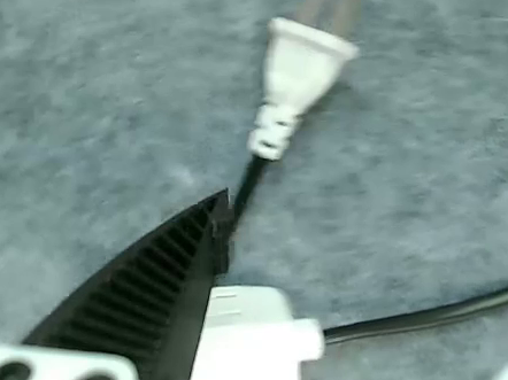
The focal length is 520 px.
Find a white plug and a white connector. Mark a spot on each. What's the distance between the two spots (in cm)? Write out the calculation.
White plug: pixel (254, 346), depth ≈ 12.9 cm
White connector: pixel (307, 56), depth ≈ 14.1 cm
Offset in the image plane ≈ 7.5 cm
Depth offset = 14.1 - 12.9 = 1.2 cm
Total distance = √(offset in the image plane² + depth offset²) = √(7.5² + 1.2²) = 7.6 cm
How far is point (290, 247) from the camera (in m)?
0.15
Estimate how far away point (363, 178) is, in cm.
15.4
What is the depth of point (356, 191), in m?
0.15
